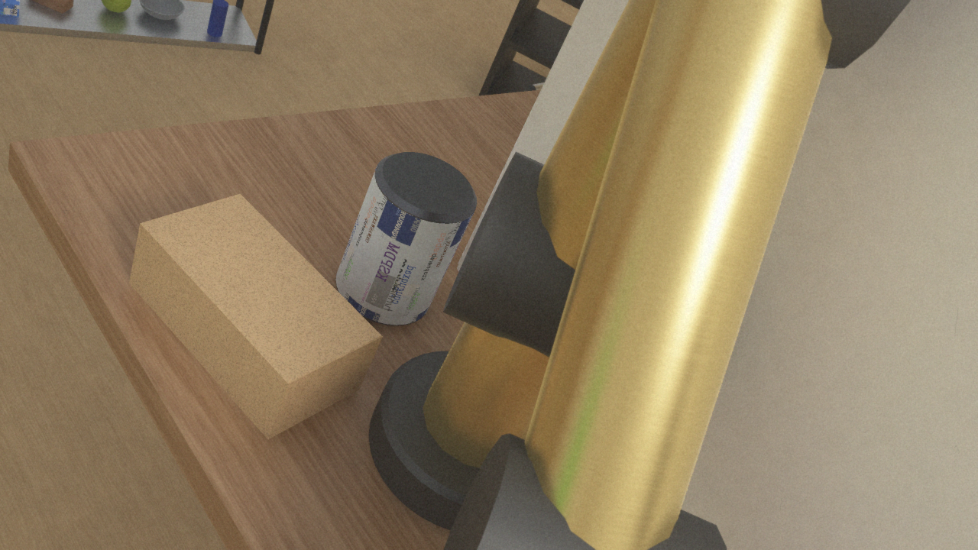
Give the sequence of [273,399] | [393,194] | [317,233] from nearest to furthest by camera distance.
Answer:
[273,399], [393,194], [317,233]

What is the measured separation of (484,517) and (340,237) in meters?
0.388

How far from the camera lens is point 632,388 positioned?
1.234 ft

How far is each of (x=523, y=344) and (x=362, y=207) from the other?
0.198 metres

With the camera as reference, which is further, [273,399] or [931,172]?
[273,399]

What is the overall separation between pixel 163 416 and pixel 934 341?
0.431 meters

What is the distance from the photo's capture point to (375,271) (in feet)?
2.134

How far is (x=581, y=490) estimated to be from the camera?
384 millimetres

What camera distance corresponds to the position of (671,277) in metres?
0.369

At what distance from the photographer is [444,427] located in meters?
0.567

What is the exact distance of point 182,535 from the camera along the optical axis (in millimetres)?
1228

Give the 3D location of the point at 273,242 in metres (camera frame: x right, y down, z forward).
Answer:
(-0.143, -0.022, 0.621)

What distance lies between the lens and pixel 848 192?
44.9 cm

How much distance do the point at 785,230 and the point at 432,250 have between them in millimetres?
247

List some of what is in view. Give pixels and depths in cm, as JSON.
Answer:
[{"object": "box", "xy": [253, 312], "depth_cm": 56.9}]

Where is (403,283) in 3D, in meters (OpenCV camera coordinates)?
(-0.060, 0.006, 0.653)

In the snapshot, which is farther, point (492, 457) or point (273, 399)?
point (273, 399)

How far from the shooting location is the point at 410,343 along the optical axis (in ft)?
2.234
